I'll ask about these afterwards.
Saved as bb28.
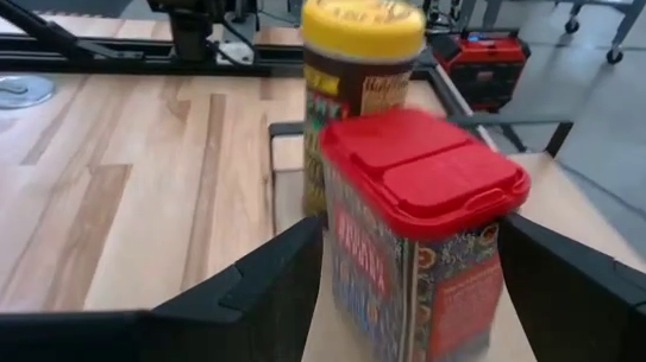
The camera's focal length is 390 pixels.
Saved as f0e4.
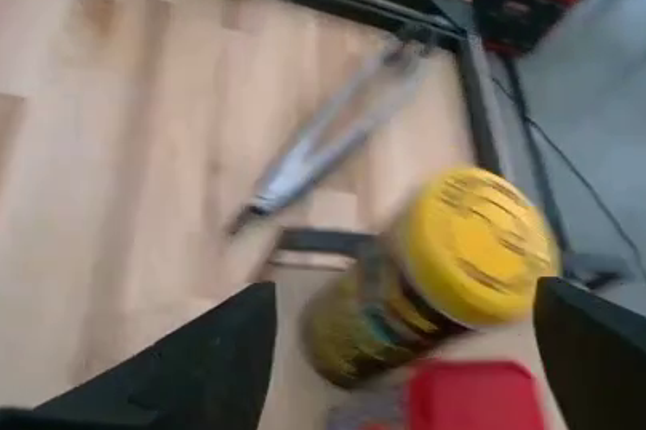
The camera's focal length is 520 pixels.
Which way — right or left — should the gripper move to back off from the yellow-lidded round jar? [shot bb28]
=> right
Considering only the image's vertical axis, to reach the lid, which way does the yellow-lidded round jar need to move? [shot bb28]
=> down
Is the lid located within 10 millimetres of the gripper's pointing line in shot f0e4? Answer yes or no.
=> no
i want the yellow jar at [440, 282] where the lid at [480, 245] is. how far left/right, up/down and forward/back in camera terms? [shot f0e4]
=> right: 12 millimetres; up: 10 millimetres; forward: 5 millimetres
